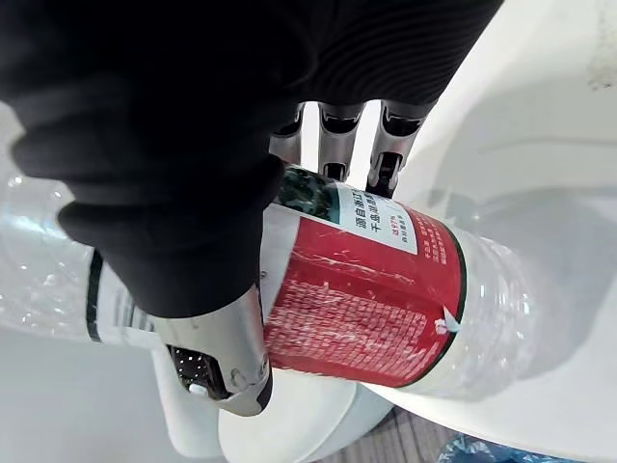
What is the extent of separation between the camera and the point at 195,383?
0.069 meters

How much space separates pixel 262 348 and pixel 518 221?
134mm

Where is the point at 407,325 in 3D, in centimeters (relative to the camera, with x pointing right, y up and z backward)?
(3.4, -2.6, -9.2)

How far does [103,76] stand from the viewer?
3.6 centimetres

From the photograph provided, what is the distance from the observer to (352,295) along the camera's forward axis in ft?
0.283

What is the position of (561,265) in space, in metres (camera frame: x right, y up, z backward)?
(0.106, -0.010, -0.118)

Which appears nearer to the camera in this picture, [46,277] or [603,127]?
[46,277]

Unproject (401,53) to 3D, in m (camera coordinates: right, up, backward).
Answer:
(0.021, 0.039, -0.061)

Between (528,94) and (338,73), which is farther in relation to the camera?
(528,94)

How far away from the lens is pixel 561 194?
0.127 m

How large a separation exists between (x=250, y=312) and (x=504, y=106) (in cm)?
17.6

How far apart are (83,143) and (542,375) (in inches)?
5.96

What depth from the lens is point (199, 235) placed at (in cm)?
5.0

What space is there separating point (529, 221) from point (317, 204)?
10.6 cm

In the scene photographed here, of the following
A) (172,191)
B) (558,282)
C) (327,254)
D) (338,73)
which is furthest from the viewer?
(558,282)

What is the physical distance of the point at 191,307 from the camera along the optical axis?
0.186 ft

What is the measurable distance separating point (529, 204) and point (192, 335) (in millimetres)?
155

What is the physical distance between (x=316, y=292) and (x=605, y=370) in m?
0.100

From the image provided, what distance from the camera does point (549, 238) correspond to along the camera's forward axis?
12.5 centimetres

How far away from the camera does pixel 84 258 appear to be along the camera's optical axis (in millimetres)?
72

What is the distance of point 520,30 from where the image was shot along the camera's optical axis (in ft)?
0.518

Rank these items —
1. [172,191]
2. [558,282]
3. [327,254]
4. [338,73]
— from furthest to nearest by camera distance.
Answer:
[558,282] → [327,254] → [338,73] → [172,191]

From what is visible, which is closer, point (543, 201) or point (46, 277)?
point (46, 277)
